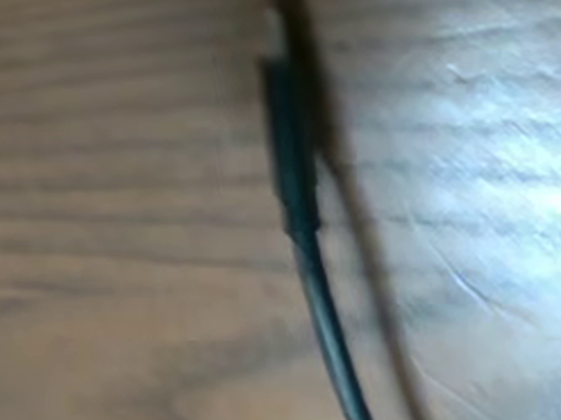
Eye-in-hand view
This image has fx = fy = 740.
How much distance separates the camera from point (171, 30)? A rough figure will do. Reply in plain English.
The depth of point (171, 30) is 128 mm.

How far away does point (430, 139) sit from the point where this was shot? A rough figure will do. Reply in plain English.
The depth at point (430, 139) is 119 mm.

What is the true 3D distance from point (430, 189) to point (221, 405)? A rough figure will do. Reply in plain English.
Point (221, 405) lies at a distance from point (430, 189) of about 81 mm.

